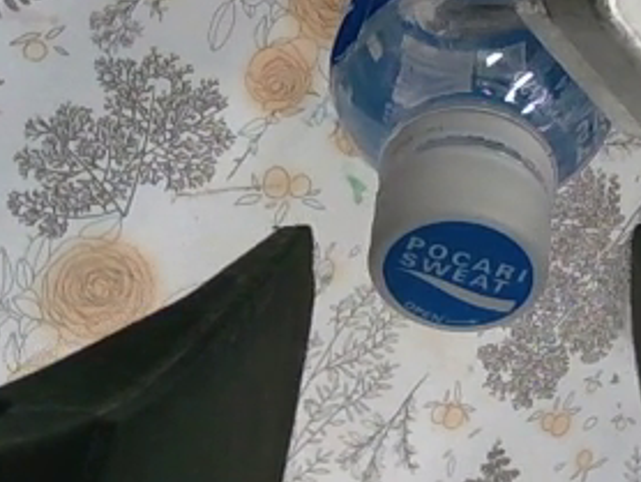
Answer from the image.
How far back from the lens is point (464, 277)? 14.5 centimeters
Point (476, 434) and point (457, 241): which one is nearer to the camera? point (457, 241)
What's the range from the camera to point (86, 250)? 35.5 centimeters
Depth reading at point (183, 280)? 36.8 centimeters
Find the distance between point (552, 330) and the camera. 43.0 centimeters
how far apart point (183, 280) and point (552, 330) 17.6 centimeters
I want to know how far point (234, 164) is from the camera. 36.9 centimeters
